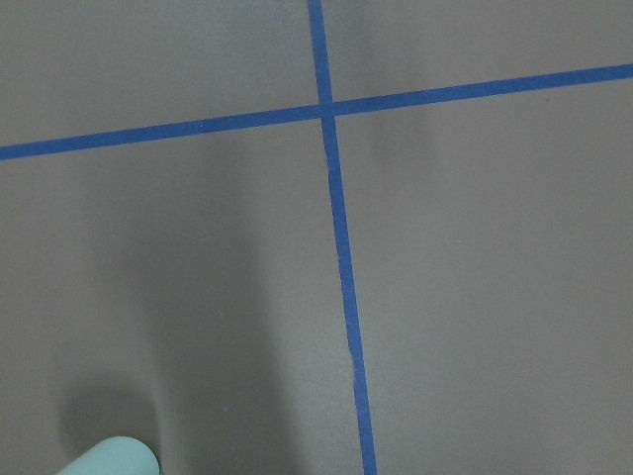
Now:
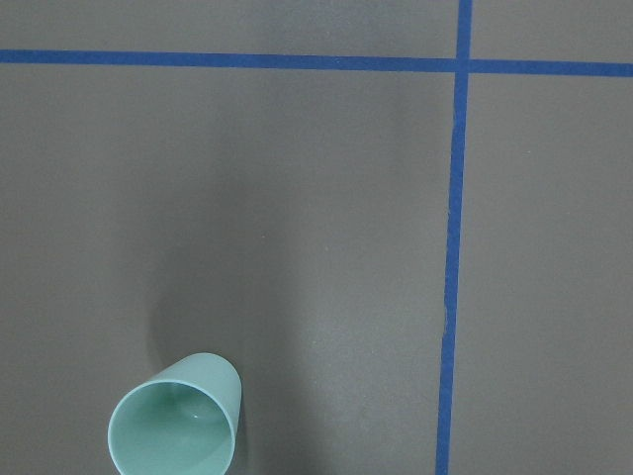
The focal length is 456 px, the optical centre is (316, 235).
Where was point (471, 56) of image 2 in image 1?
[334, 99]
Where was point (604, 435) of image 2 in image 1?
[534, 460]
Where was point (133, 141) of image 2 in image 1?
[8, 235]
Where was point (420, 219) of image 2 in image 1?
[311, 270]
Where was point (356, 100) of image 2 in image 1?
[226, 160]
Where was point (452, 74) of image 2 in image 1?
[318, 120]
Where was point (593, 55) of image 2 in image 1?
[458, 79]
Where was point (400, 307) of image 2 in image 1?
[305, 361]
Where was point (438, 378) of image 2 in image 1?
[356, 427]
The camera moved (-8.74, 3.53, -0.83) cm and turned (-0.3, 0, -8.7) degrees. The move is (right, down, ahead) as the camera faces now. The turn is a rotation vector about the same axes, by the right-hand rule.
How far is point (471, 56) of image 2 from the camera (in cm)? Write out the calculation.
Same point in image 1: (334, 99)
Lens distortion: small
Corrected for the turn = (334, 99) rotated by (0.3, 0, 8.7) degrees = (355, 101)
Shift in x = 355 - 471 = -116 px
Pixels from centre = 355 - 316 = 39 px
Depth = (focal length * move right - pixels from centre * move ahead) / shift = (456 * (-8.74) - 39 * (-0.83)) / (-116) = (-3985.44 - (-32.37)) / (-116) = -3953.07 / (-116) = 34.1 cm
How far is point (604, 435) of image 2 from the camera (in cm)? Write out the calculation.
Same point in image 1: (534, 460)
Lens distortion: small
Corrected for the turn = (534, 460) rotated by (0.3, 0, 8.7) degrees = (497, 487)
Shift in x = 497 - 604 = -107 px
Pixels from centre = 497 - 316 = 181 px
Depth = (focal length * move right - pixels from centre * move ahead) / shift = (456 * (-8.74) - 181 * (-0.83)) / (-107) = (-3985.44 - (-150.23)) / (-107) = -3835.21 / (-107) = 35.8 cm
